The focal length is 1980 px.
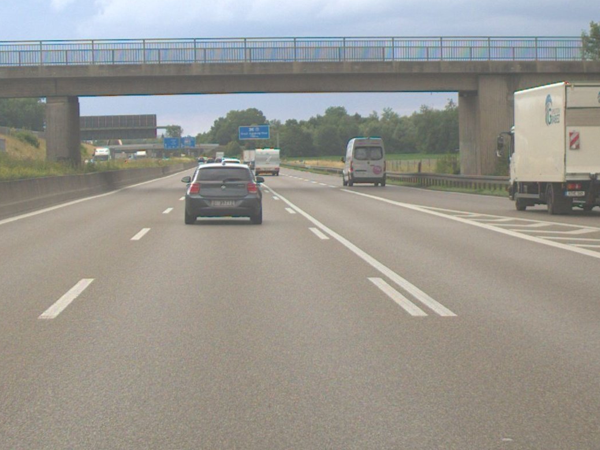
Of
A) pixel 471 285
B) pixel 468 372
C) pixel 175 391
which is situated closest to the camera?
pixel 175 391

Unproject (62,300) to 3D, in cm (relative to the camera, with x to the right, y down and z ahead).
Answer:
(-252, 79, 2101)

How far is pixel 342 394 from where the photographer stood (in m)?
12.7

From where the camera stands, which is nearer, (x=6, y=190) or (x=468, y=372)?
(x=468, y=372)

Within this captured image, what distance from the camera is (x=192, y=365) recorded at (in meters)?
14.5

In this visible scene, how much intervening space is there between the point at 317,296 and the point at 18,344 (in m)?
6.17

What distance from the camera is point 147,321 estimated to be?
18.4 metres

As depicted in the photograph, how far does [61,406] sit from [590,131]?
38.8 meters

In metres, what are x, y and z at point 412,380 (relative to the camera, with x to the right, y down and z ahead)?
(0.77, 1.06, 13.59)

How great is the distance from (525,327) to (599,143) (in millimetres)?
32674

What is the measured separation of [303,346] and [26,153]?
47.3 metres

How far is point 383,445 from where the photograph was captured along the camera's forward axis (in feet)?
34.5

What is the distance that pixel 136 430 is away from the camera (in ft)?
36.2

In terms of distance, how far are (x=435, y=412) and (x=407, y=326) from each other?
19.9 feet

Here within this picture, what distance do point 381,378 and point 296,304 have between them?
21.7ft

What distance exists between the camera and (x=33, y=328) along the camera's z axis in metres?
17.5

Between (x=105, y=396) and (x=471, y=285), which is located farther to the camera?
(x=471, y=285)

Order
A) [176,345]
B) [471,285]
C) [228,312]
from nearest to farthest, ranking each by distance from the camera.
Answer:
1. [176,345]
2. [228,312]
3. [471,285]

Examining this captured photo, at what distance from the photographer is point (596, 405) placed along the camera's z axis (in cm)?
1225

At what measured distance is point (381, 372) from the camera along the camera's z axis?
1410cm

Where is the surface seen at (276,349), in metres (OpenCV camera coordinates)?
(-0.18, 0.98, 15.70)

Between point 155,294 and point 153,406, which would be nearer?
point 153,406

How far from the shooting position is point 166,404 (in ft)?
40.0
